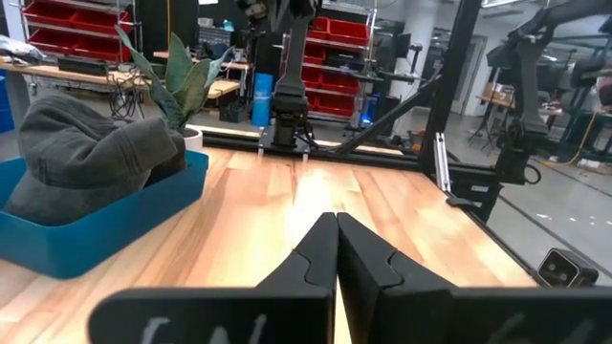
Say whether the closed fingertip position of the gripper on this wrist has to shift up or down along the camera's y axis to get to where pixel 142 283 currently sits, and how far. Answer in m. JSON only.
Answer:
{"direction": "down", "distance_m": 0.093}

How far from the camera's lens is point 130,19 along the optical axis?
14.490 ft

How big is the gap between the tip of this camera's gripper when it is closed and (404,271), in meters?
0.046

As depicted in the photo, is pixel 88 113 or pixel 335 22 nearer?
pixel 88 113

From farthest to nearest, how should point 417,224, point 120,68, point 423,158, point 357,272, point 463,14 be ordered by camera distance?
point 120,68 > point 423,158 > point 463,14 > point 417,224 > point 357,272

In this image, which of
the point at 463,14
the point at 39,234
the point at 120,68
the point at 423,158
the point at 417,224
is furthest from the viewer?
the point at 120,68

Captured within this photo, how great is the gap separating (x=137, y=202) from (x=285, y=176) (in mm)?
322

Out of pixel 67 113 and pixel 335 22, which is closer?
pixel 67 113

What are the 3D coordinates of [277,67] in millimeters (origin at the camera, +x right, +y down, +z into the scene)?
(-448, -1566, 4499)

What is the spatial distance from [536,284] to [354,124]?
4067mm

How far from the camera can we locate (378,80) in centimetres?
408.2

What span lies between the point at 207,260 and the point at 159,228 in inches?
3.77

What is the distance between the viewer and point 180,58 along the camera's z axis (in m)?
0.515

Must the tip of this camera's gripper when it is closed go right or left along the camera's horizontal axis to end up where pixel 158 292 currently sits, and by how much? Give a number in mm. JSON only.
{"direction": "left", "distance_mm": 28}

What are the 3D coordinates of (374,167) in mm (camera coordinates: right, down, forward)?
(165, -18, 779)

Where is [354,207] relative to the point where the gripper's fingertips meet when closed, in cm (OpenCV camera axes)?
(7.1, 4.0, 44.4)

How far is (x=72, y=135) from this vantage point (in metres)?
0.341

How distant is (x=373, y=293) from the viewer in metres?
0.064

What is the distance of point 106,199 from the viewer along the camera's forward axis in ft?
1.132

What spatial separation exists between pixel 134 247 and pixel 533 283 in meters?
0.518

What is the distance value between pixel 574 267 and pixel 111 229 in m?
0.544

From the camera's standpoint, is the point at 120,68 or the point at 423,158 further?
the point at 120,68

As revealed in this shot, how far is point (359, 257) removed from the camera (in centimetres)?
7.3

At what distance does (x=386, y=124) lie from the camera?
0.757 meters

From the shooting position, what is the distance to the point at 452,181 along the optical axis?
78.2cm

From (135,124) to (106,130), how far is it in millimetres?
50

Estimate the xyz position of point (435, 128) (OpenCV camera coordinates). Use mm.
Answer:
(314, -115, 764)
